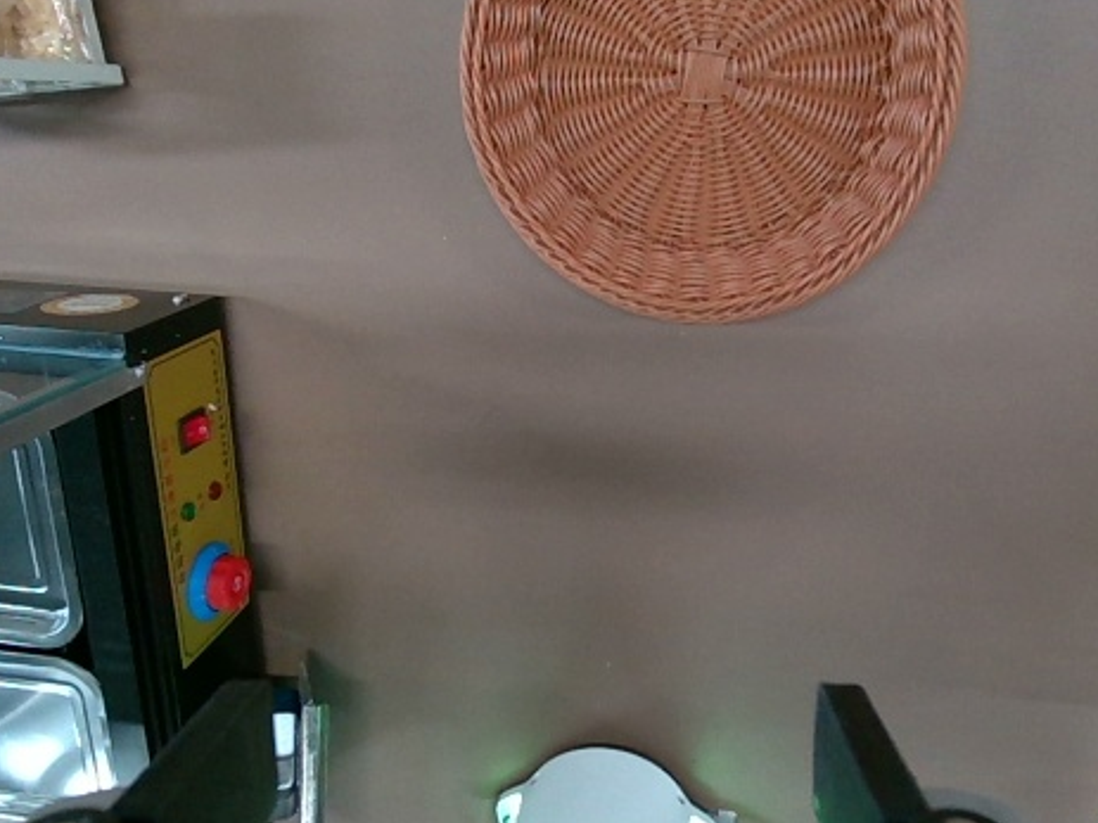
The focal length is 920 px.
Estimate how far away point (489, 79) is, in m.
0.566
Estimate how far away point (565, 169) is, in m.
0.606
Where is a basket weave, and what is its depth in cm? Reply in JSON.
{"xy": [717, 36], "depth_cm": 57.1}
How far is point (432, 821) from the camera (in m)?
0.821
